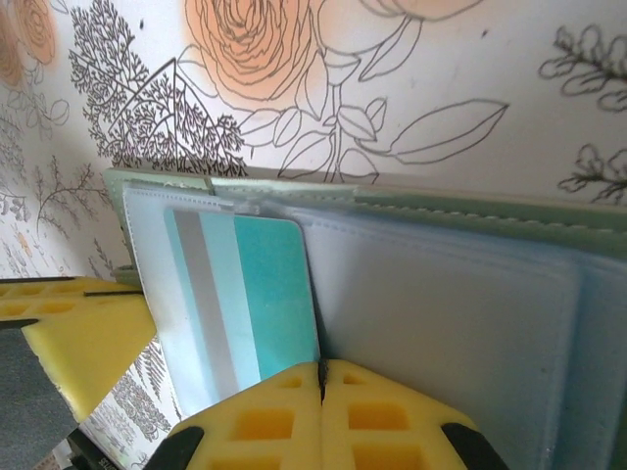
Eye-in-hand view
- Which is more close to camera, the spot at (511, 367) or the spot at (204, 171)?
= spot at (511, 367)
- depth from camera for the spot at (409, 194)
Report lengths in centimeters. No need to be exact.
= 7
- Depth comparison between the spot at (306, 383) and the spot at (579, 178): which is farther?
= spot at (306, 383)
- For this image, determine the depth of the spot at (578, 401). Report lengths in centimeters. No need to be exact.
= 6
- Say the depth of the spot at (456, 418). Report lengths in centimeters. No need to be exact.
= 6
